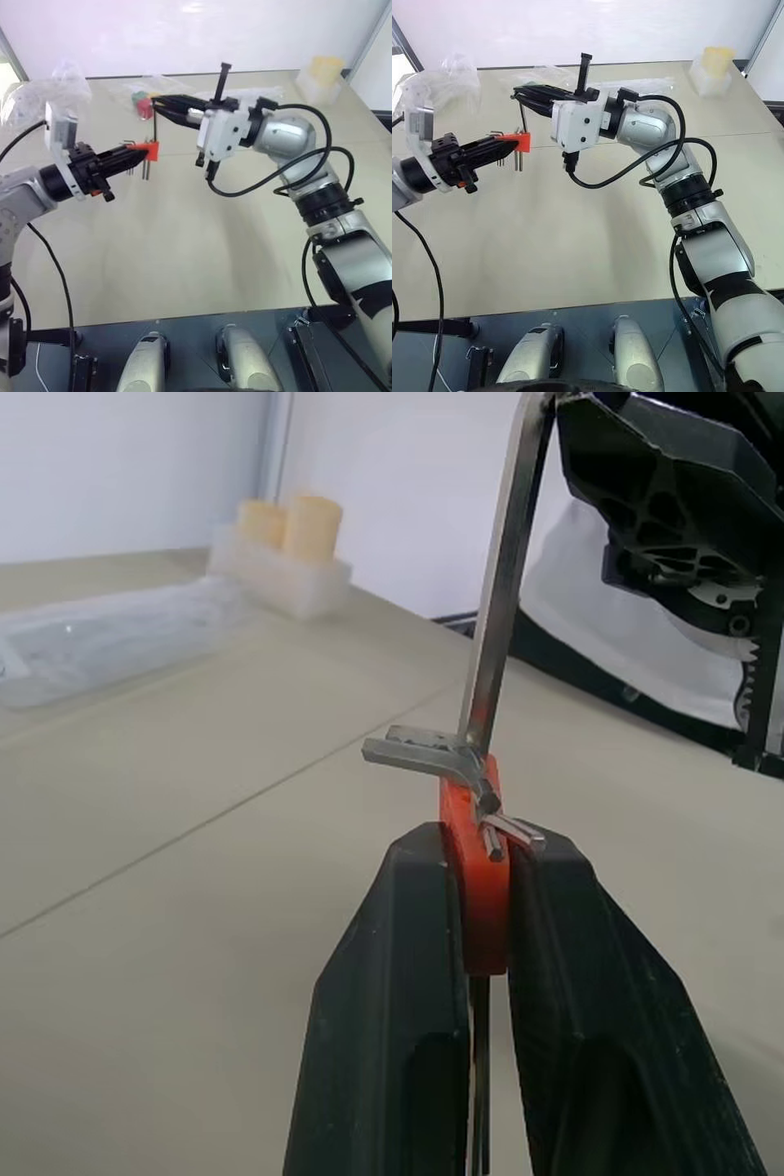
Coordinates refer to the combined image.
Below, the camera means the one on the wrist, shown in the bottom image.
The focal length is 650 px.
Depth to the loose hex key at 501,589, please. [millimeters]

approx. 87 millimeters

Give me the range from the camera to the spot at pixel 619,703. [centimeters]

approx. 74.6 centimeters

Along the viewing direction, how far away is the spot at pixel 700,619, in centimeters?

approx. 15.0 centimeters

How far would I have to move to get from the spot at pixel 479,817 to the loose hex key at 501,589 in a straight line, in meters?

approx. 0.031 meters

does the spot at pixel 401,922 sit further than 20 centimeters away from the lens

no

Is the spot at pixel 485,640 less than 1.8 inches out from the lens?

no

